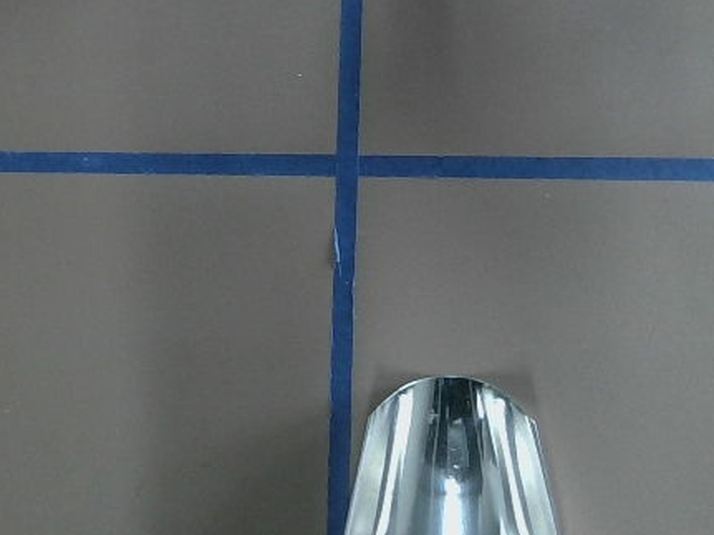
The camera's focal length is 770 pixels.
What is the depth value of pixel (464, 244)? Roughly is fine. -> 35 cm from the camera.
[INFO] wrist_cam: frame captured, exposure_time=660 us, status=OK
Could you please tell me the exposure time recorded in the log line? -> 660 us
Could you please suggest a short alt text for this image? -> Shiny metal object over blue-lined surface
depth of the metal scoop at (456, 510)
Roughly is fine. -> Estimated at 33 cm.
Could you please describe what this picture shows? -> A shiny, curved metal object reaches in from the bottom edge over a flat brownish-grey surface marked with two crossing blue lines.
